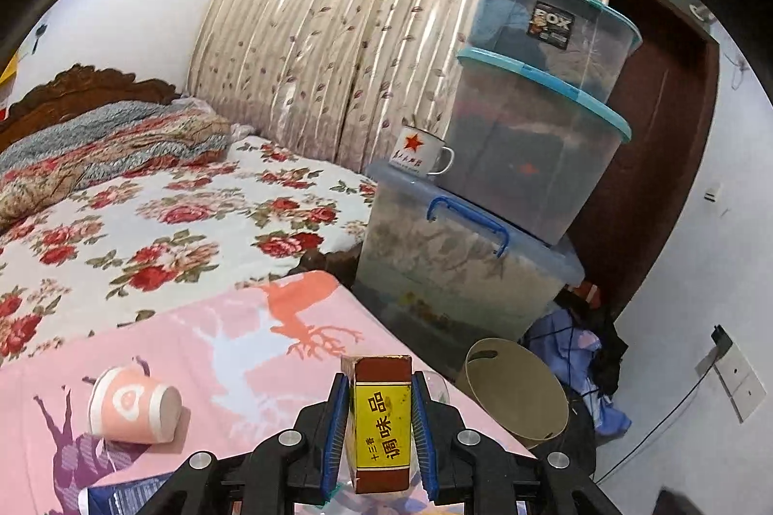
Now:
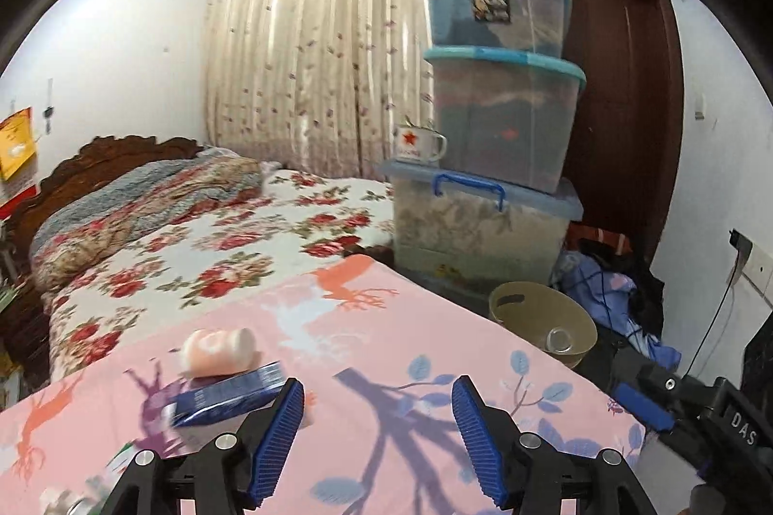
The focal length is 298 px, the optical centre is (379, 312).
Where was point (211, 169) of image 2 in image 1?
[180, 121]
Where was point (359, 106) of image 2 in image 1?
[354, 86]
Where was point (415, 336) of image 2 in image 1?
hidden
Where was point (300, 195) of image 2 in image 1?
[266, 169]
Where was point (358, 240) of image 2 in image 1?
[320, 241]
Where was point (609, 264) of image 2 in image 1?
[581, 320]
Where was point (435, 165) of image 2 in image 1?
[432, 180]
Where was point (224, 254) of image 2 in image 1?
[167, 228]
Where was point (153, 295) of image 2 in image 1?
[81, 270]
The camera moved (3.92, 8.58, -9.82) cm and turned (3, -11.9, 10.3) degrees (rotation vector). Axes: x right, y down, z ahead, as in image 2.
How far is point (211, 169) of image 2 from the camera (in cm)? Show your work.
Same point in image 1: (180, 121)
Lens distortion: too large to triangulate
Depth by eye: about 134.1 cm
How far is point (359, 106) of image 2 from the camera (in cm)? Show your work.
Same point in image 1: (354, 86)
Lens distortion: too large to triangulate
Depth by eye: about 118.4 cm
